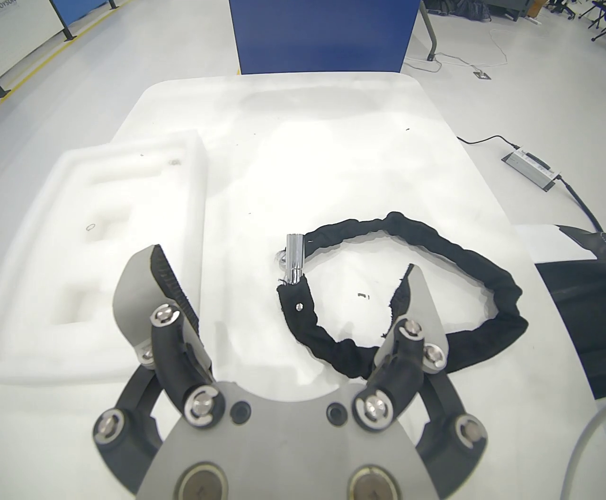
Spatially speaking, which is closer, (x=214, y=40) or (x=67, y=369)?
(x=67, y=369)

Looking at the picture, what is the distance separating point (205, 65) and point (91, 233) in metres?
2.298

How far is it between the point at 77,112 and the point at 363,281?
2.405 m

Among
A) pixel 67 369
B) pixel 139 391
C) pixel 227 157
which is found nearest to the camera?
pixel 139 391

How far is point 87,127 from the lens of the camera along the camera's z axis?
1459mm

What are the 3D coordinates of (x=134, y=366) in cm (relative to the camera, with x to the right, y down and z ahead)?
(-12.0, 8.6, 16.8)

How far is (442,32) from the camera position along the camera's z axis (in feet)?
7.347

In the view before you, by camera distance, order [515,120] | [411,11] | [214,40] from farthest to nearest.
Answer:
[214,40]
[515,120]
[411,11]

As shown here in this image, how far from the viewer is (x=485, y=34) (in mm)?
2260

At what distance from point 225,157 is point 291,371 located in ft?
1.037

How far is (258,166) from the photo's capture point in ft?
1.111

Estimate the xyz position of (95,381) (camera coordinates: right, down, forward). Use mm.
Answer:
(-156, 102, 171)

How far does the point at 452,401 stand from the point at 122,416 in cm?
10.4

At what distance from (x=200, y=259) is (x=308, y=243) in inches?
4.86

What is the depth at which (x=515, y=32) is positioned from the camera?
7.727 ft

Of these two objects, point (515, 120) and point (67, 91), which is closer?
point (515, 120)

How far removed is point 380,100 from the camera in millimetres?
430

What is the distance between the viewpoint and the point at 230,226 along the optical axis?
11.12 inches

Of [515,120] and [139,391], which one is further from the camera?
[515,120]

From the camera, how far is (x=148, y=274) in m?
0.090

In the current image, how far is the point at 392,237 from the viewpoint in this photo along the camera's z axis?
26.8cm

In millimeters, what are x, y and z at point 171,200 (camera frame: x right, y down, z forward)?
(-138, -63, 262)

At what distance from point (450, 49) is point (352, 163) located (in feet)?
9.504
